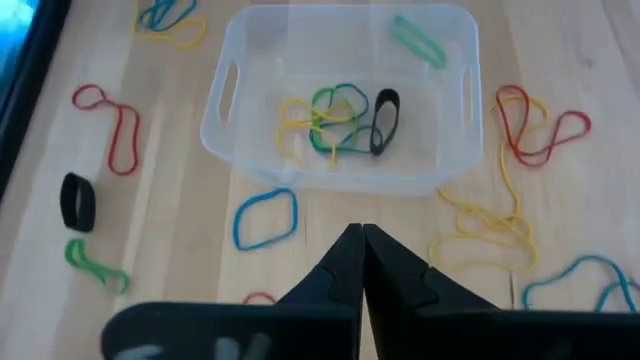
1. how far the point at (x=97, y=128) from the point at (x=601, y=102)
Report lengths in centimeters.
49.6 centimeters.
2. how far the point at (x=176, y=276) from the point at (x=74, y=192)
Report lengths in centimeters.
13.2 centimeters.
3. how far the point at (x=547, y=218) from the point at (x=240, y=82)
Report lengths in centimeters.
28.8 centimeters.
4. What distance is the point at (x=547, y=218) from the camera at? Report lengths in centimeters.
26.4 centimeters.
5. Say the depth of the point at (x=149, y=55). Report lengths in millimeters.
368 millimeters.
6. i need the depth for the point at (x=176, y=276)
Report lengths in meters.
0.280 meters.
